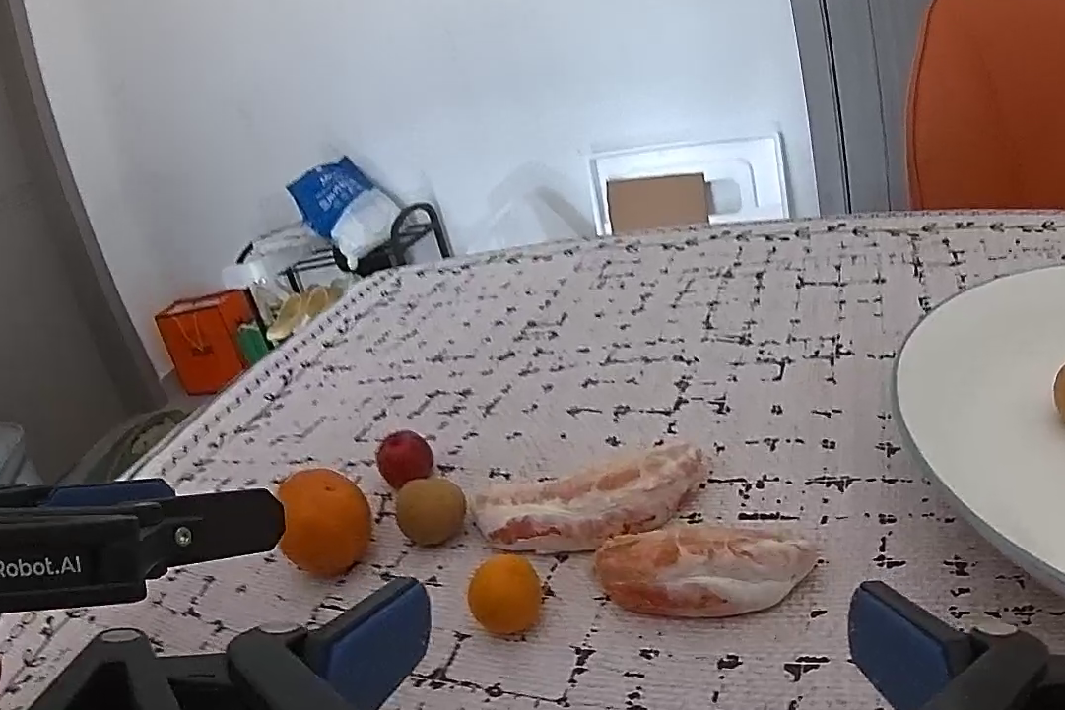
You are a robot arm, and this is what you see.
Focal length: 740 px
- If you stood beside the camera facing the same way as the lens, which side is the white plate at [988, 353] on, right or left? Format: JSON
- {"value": "right"}
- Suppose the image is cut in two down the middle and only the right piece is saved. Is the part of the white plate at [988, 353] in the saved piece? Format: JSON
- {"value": "yes"}
